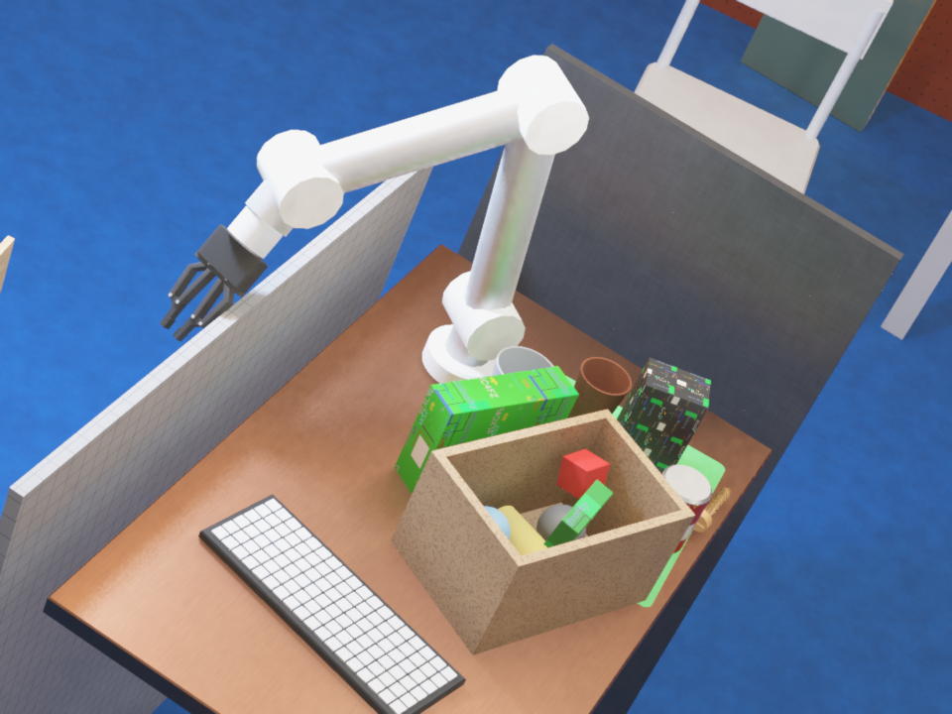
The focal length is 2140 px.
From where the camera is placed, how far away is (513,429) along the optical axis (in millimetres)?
2878

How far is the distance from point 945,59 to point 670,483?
3.570 meters

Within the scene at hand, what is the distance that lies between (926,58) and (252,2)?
6.561ft

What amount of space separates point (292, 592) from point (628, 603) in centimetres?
47.9

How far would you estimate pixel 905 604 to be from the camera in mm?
4559

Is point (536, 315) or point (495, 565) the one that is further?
point (536, 315)

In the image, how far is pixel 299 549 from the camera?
106.50 inches

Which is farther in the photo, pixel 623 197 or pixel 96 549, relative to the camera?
pixel 623 197

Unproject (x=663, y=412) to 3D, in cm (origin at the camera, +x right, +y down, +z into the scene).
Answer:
(26.1, 7.6, 297.3)

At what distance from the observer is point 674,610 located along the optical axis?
11.995ft

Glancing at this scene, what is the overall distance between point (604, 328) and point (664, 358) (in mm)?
110

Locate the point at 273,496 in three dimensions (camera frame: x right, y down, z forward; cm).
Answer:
(-26.2, 18.0, 276.4)

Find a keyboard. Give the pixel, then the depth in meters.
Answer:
(332, 609), 2.649 meters

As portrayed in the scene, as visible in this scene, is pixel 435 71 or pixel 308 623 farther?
pixel 435 71

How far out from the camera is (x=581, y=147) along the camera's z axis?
130.50 inches

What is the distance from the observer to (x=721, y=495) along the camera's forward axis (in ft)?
10.046

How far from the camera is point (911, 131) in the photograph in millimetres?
6122

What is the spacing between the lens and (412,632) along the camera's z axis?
8.746 feet
